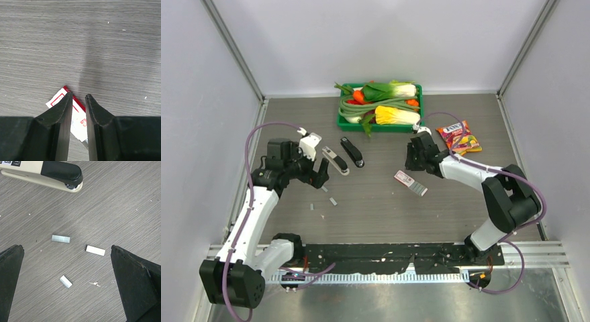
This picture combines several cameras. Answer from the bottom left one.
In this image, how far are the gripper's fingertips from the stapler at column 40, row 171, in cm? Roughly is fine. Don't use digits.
fifteen centimetres

